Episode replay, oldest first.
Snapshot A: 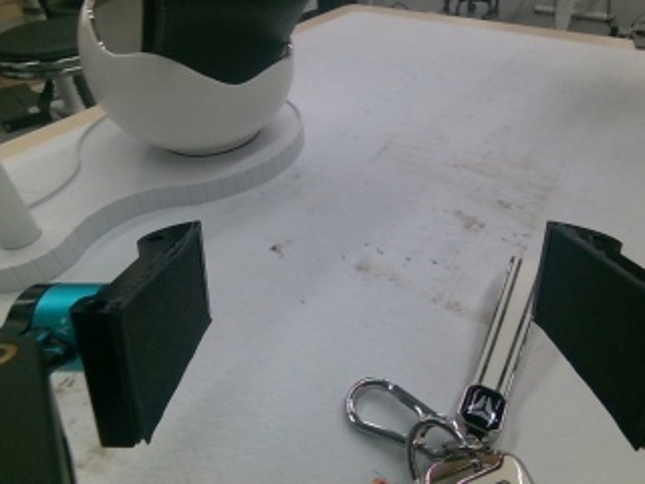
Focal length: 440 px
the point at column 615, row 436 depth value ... 16.1 centimetres.
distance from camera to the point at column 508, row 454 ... 14.3 centimetres.
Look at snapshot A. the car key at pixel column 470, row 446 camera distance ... 14.8 centimetres.
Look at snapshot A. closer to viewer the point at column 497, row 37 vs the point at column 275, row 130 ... The point at column 275, row 130.
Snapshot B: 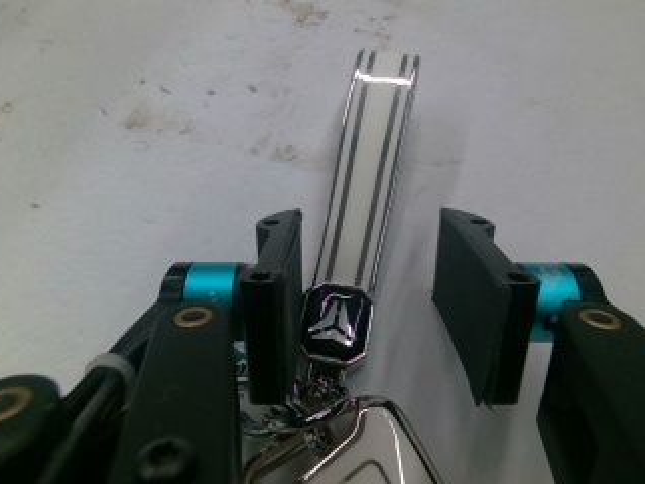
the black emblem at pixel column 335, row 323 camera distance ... 9.8 centimetres.
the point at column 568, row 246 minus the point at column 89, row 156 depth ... -2.2 centimetres.
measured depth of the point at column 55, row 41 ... 16.5 centimetres.
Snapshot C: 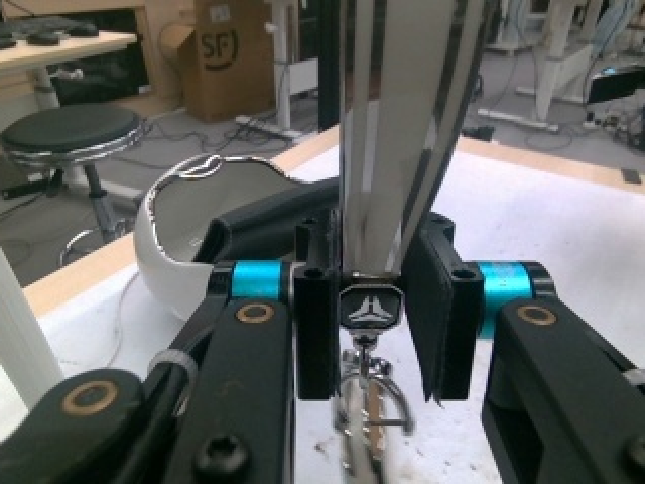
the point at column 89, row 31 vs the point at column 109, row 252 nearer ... The point at column 109, row 252.
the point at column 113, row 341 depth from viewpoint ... 30.8 centimetres.
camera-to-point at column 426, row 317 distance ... 8.9 centimetres.
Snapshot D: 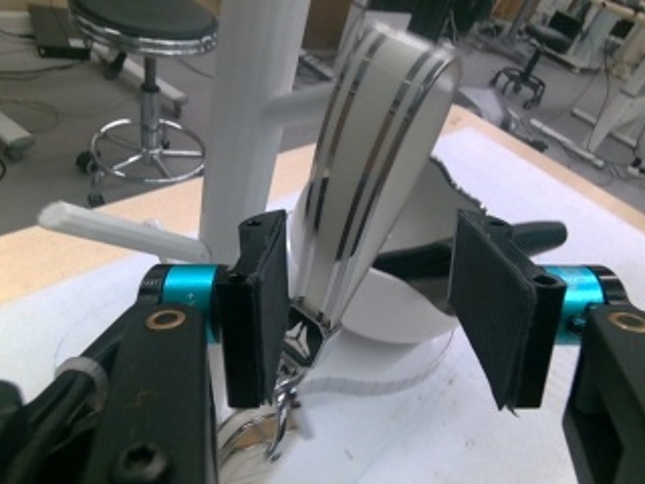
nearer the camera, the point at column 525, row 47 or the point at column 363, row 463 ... The point at column 363, row 463.
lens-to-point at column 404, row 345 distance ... 29.3 centimetres.
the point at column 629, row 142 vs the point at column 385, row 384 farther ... The point at column 629, row 142.
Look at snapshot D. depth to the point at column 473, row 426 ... 27.7 centimetres.
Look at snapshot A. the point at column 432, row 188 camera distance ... 29.0 centimetres.
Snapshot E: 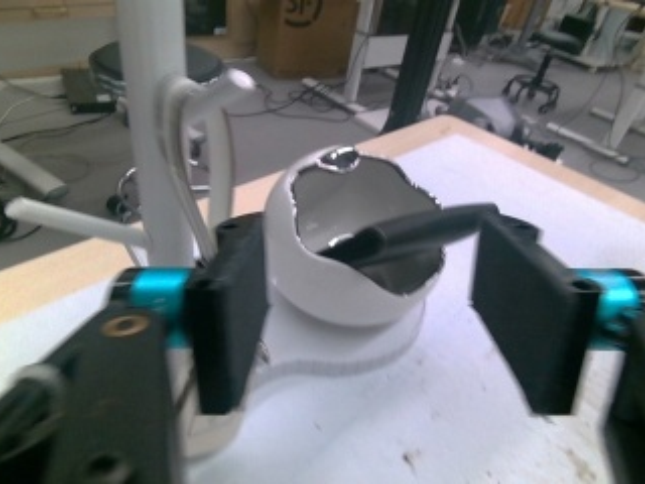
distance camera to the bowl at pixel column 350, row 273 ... 25.8 centimetres.
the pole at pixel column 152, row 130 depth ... 15.3 centimetres.
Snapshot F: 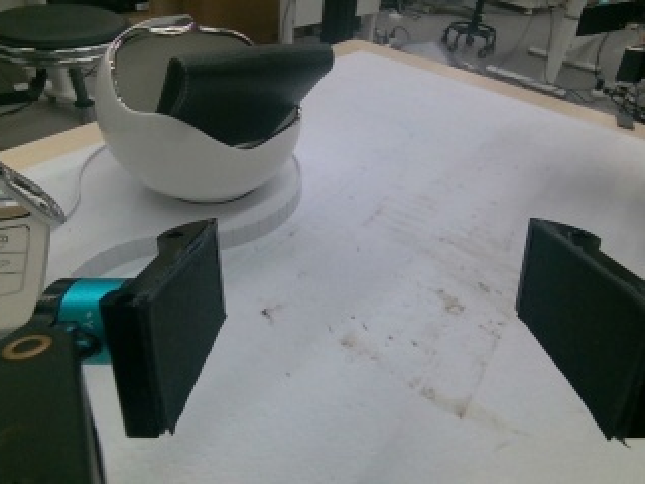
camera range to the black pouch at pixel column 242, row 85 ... 24.2 centimetres.
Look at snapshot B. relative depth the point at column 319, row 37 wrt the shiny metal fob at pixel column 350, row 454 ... 8.1 centimetres.
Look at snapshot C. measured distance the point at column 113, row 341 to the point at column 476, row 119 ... 265.2 centimetres.
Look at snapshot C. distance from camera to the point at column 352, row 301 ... 9.8 centimetres.
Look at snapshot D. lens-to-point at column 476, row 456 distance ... 26.2 centimetres.
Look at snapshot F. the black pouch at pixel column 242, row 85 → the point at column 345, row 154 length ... 18.5 centimetres.
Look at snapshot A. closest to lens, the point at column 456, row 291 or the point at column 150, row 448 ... The point at column 150, row 448.
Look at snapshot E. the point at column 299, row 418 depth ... 27.4 centimetres.
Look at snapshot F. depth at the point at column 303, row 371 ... 23.1 centimetres.
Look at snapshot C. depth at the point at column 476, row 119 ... 259.8 centimetres.
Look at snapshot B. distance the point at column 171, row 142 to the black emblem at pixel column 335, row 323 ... 8.1 centimetres.
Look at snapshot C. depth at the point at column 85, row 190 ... 184.7 centimetres.
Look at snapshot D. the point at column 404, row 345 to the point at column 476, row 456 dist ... 7.8 centimetres.
